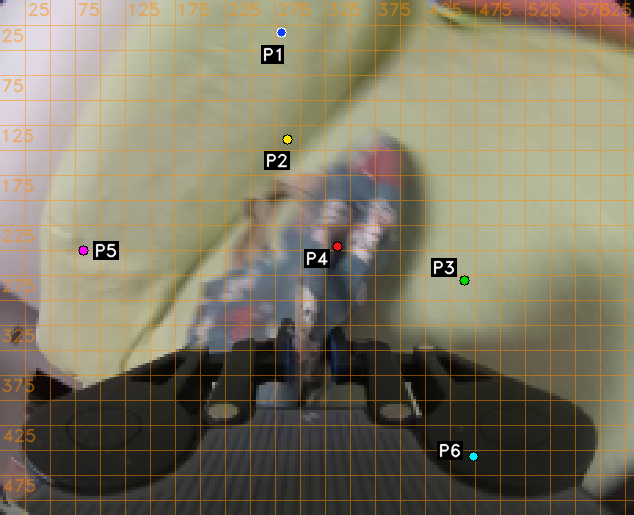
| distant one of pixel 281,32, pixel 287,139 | pixel 287,139 |
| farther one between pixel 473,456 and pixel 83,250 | pixel 83,250 |
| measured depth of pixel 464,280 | 15.1 cm |
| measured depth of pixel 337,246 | 16.0 cm |
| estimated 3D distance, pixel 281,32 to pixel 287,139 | 19.2 cm |
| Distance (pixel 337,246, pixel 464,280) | 7.6 cm |
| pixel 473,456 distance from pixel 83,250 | 79.1 cm |
